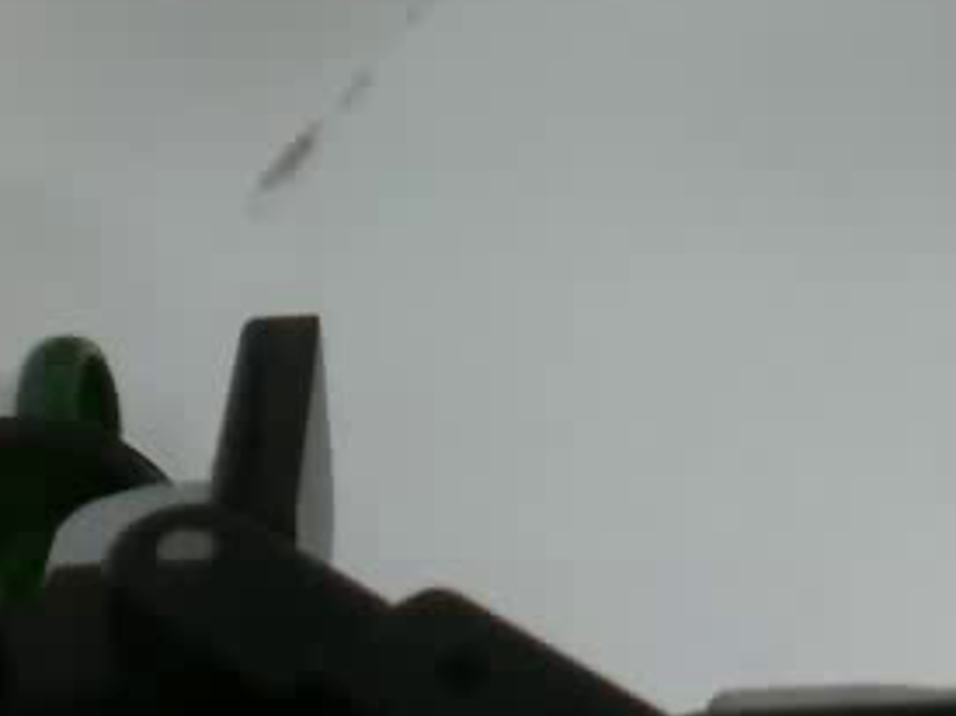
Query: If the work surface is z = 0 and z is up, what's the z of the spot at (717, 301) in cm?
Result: 0.0cm
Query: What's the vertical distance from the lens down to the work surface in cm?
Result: 50.6cm
